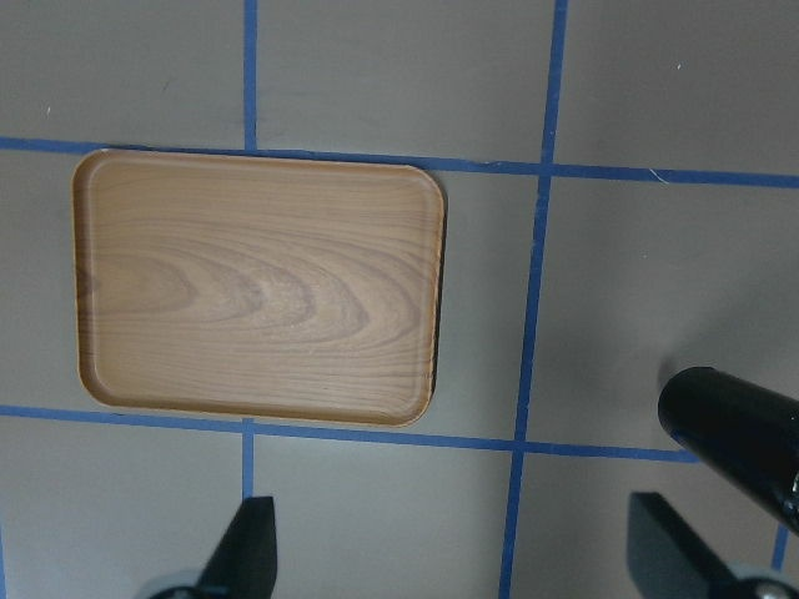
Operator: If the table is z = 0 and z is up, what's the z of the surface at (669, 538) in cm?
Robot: 37.6 cm
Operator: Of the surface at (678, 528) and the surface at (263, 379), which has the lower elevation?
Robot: the surface at (263, 379)
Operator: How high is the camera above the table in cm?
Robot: 48.6 cm
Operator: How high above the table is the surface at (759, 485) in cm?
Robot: 15.3 cm
